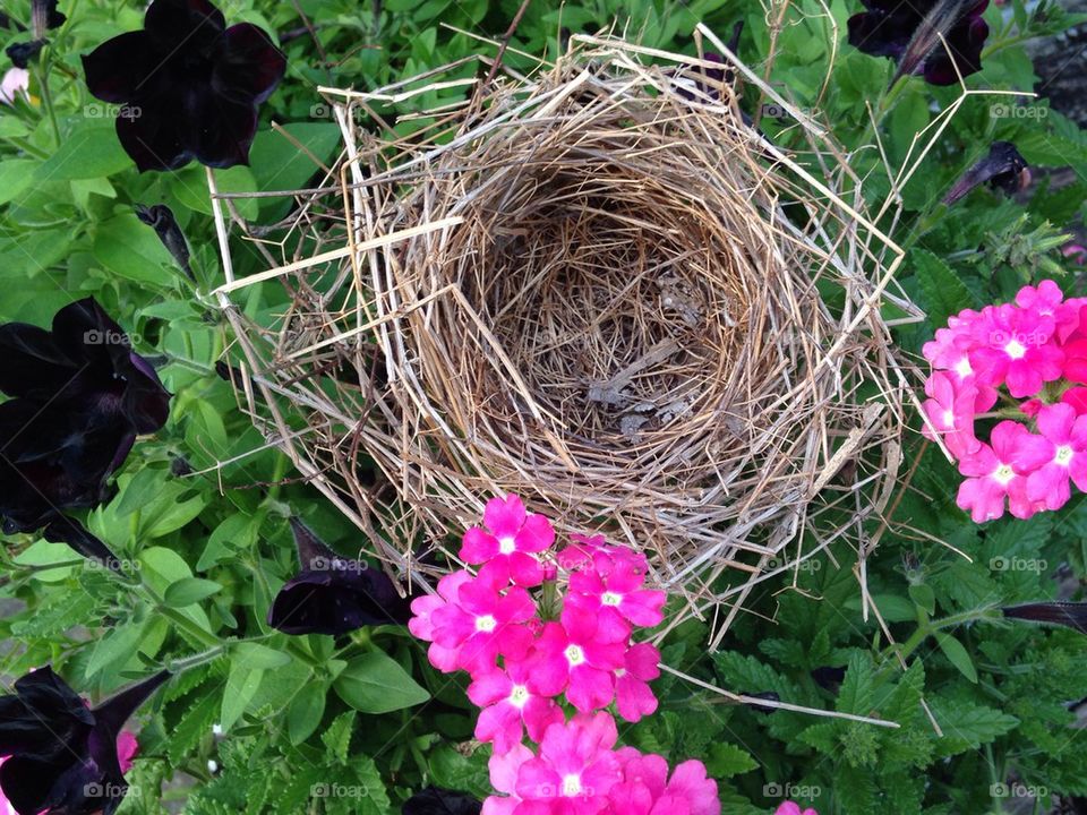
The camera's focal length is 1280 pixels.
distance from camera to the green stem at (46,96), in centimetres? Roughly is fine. 36
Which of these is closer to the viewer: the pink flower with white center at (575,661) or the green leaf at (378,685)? pink flower with white center
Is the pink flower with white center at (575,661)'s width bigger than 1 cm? yes
